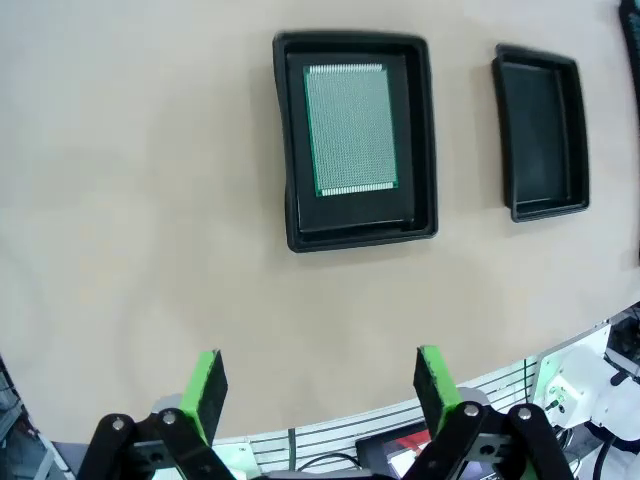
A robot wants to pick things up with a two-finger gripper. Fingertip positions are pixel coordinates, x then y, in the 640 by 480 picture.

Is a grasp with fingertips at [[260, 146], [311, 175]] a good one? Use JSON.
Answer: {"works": false, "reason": "off_balance"}

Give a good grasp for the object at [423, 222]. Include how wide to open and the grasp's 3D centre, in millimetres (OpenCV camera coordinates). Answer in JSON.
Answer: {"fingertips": [[266, 151], [303, 130]], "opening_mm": 37, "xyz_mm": [-30, -91, 303]}

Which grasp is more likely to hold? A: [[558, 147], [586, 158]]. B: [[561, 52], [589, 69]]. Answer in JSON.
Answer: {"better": "A", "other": "slips"}

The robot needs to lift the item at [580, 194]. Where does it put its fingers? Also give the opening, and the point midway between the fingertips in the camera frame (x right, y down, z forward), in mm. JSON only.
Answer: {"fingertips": [[487, 149], [515, 149]], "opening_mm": 41, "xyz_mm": [196, -103, 345]}

